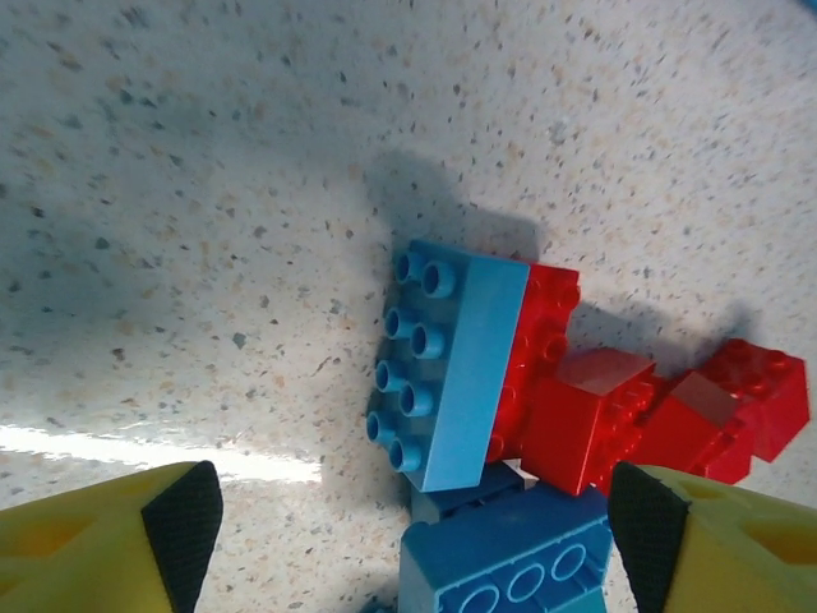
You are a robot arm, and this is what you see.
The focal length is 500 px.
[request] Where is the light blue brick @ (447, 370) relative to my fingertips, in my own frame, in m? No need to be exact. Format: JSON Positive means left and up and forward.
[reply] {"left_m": -0.01, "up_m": 0.00, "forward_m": 0.04}
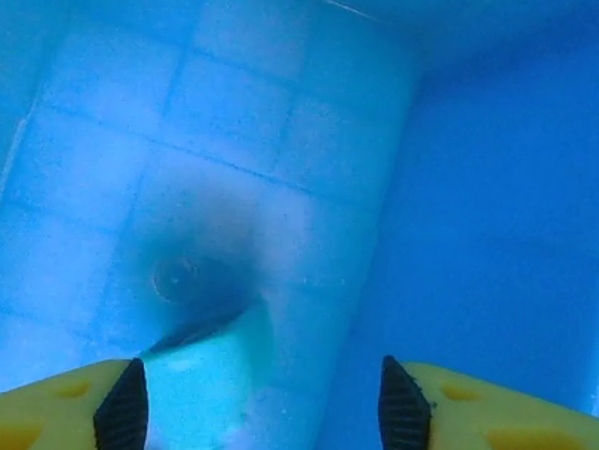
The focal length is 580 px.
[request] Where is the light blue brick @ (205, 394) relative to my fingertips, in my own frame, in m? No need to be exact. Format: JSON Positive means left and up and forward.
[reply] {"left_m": 0.02, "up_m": -0.06, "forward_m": 0.05}
